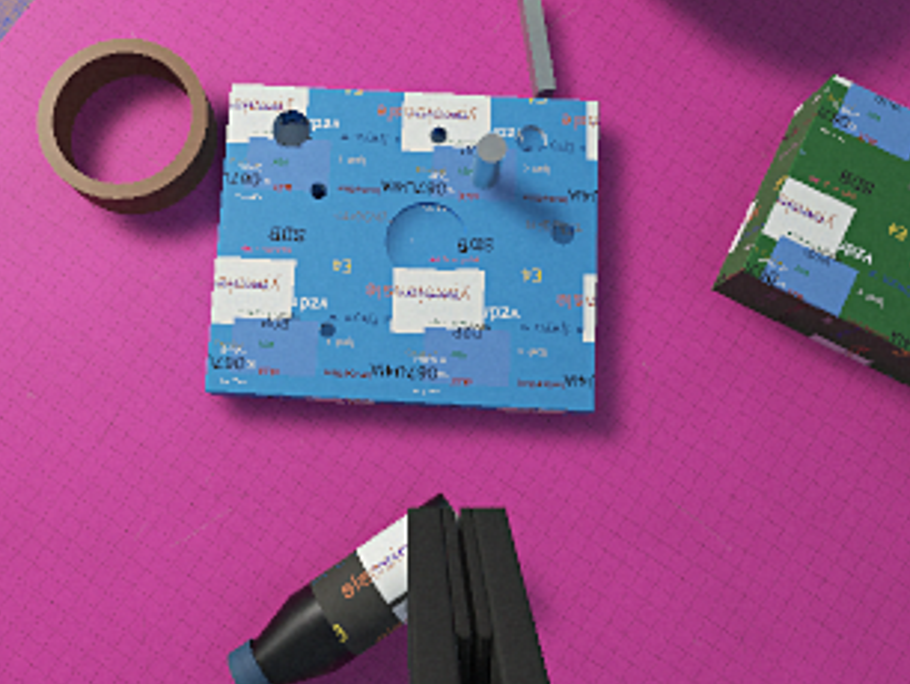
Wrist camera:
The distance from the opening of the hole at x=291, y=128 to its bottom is 1.5 centimetres.
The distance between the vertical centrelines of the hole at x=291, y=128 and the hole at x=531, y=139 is 13.1 centimetres.
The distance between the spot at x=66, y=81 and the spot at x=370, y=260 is 19.4 centimetres.
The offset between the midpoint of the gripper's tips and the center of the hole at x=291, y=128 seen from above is 21.7 centimetres.
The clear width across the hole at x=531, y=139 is 1.6 centimetres.
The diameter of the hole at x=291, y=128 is 2.2 centimetres.
